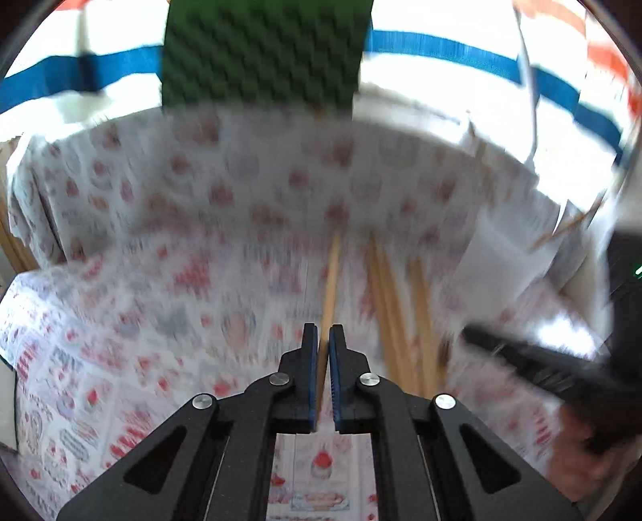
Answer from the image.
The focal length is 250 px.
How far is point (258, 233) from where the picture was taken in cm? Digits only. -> 27.2
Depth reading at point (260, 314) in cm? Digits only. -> 19.9
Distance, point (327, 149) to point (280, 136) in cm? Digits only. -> 4.8
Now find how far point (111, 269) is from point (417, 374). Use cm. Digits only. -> 34.3
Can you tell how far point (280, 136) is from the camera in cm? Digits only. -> 20.9
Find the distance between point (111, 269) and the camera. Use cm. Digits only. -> 21.8
